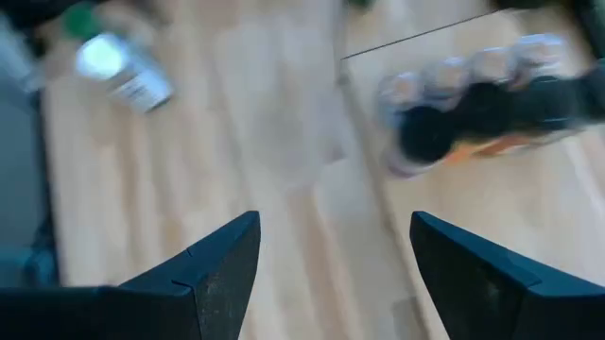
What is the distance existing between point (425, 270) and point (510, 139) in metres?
0.22

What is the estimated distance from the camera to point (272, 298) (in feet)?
1.22

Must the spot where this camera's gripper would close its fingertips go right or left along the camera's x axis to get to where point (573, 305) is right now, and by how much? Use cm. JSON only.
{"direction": "right", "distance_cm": 3.1}

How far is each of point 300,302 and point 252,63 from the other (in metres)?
0.32

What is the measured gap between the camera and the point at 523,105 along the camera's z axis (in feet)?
0.73

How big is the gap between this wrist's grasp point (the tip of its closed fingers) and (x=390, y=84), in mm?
215

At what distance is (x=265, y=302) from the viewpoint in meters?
0.37

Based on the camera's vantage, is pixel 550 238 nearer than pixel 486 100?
No

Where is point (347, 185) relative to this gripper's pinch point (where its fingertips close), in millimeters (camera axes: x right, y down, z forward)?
(38, 0, 273)

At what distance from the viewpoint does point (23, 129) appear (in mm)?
449

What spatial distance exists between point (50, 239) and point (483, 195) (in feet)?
1.80

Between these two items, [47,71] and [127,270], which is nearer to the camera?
[127,270]

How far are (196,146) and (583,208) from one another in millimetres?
448

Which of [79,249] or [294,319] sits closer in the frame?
[294,319]

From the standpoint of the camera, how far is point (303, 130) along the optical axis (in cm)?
40.0

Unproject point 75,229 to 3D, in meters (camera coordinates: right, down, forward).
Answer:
(-0.320, 0.081, 0.415)

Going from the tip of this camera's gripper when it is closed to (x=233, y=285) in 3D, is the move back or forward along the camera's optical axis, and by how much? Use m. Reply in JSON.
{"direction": "back", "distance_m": 0.030}

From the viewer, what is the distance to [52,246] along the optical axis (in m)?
0.41

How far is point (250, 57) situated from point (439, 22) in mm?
258

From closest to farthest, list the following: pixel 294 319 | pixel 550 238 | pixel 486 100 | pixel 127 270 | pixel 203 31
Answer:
1. pixel 486 100
2. pixel 550 238
3. pixel 294 319
4. pixel 127 270
5. pixel 203 31

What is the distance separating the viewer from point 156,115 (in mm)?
430

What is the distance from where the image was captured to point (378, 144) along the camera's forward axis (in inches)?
13.37

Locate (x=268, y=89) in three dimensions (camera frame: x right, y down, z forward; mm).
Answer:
(-54, -111, 416)

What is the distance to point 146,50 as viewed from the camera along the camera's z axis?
0.45 metres

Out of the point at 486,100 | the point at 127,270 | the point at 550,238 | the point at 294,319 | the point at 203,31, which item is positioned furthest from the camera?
the point at 203,31

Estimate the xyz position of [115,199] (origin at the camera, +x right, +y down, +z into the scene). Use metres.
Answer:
(-0.264, 0.039, 0.416)
